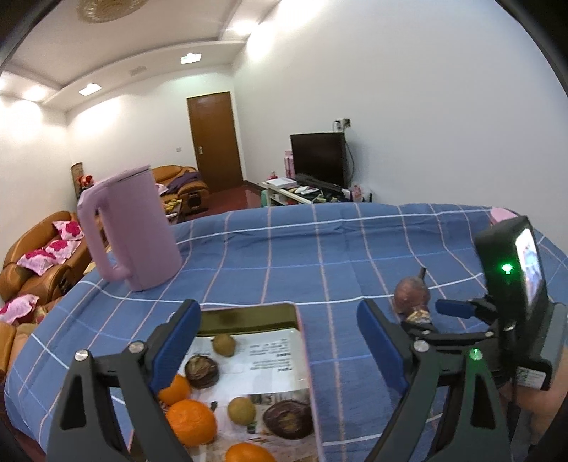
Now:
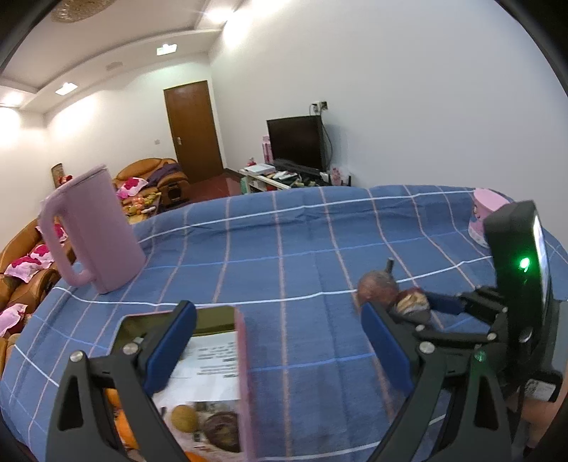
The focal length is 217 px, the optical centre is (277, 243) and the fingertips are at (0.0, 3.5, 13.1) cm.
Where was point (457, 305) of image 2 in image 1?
[469, 309]
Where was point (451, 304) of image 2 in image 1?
[465, 309]
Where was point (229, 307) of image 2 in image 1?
[289, 305]
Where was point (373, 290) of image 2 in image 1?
[410, 293]
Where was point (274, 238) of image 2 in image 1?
[314, 247]
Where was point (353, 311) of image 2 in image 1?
[390, 313]
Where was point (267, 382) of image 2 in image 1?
[319, 373]
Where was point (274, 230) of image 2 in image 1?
[314, 240]
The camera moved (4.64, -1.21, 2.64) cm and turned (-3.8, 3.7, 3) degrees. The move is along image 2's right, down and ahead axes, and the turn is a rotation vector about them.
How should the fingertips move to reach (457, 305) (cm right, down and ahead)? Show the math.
In image 1: (469, 309)
Lens distortion: too large to triangulate
Estimated depth ≈ 14.1 cm
Right of the camera ≈ 16.3 cm
Down from the camera ≈ 5.7 cm
From the fingertips = (right, down, depth) - fingertips = (16.3, 5.7, 14.1) - (0.0, 3.5, 13.1) = (16.3, 2.2, 1.0) cm
Between the fingers? no
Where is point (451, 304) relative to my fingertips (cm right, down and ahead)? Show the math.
In image 1: (465, 309)
Lens distortion: too large to triangulate
Estimated depth ≈ 14.6 cm
Right of the camera ≈ 16.0 cm
Down from the camera ≈ 5.7 cm
From the fingertips = (right, down, depth) - fingertips = (16.0, 5.7, 14.6) - (0.0, 3.5, 13.1) = (16.0, 2.2, 1.5) cm
Between the fingers? no
